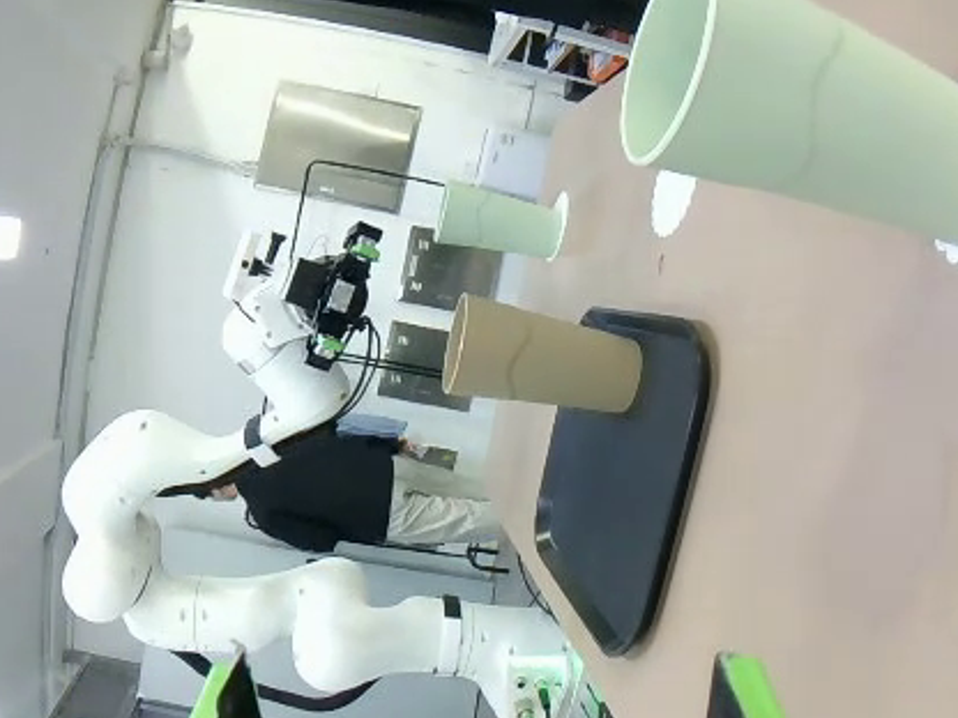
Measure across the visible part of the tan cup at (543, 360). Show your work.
True size ≈ 7.0 cm
Endpoints: (535, 401), (552, 317)
Apparent size = √((552 − 535)² + (401 − 317)²) = 86 px
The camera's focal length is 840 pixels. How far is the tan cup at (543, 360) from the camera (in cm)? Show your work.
Depth = focal length × true size ÷ apparent size = 840 × 7.0 ÷ 86 = 68.4 cm
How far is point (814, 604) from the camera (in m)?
0.397
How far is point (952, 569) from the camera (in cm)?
30.2
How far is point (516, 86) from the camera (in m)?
4.326
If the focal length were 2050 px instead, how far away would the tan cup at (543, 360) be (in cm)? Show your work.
Depth = focal length × true size ÷ apparent size = 2050 × 7.0 ÷ 86 = 166.9 cm
